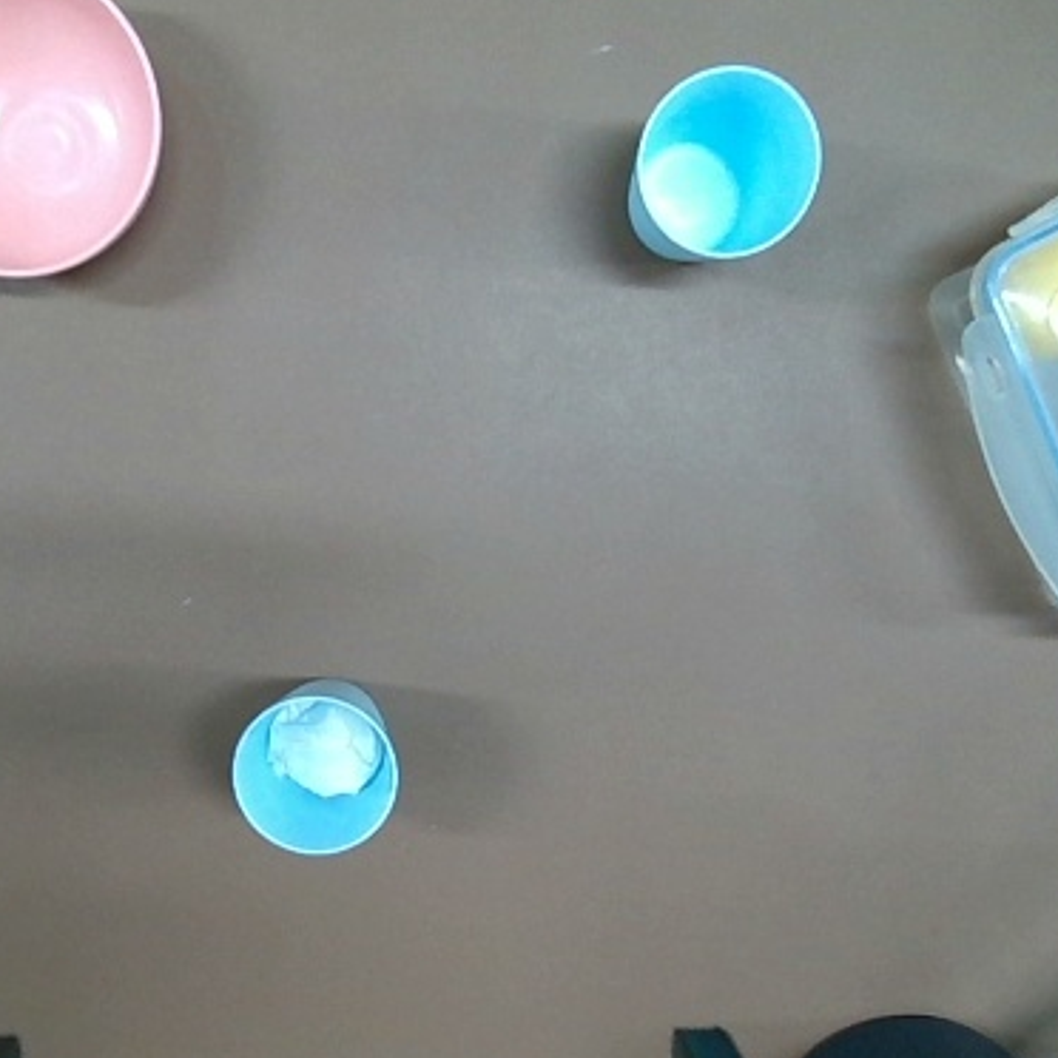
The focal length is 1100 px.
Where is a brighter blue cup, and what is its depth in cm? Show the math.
Location: (732, 143)
Opposite edges: (725, 66), (725, 257)
Span in the image = 257 - 66 = 191 px
Real span ≈ 8.3 cm
Depth = focal length · real span / span in the image = 1100 · 8.3 / 191 = 47.8 cm
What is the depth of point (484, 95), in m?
0.526
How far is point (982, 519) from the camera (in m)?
0.564
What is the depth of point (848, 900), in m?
0.605
